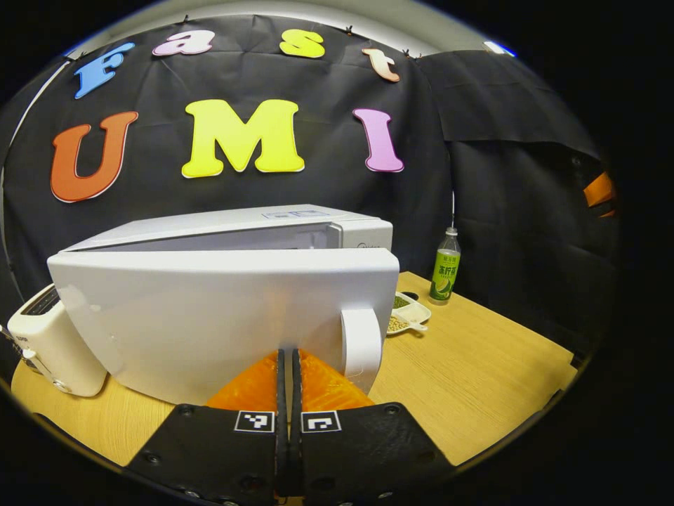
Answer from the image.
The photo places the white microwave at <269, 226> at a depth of twenty-one centimetres.
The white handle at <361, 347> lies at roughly twelve centimetres from the camera.
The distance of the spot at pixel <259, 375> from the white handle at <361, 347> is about six centimetres.
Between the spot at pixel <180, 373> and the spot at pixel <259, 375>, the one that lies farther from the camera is the spot at pixel <180, 373>.
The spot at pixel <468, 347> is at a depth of thirty-five centimetres.
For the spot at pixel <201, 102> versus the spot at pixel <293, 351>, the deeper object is the spot at pixel <201, 102>.
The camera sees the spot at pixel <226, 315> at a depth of twelve centimetres.
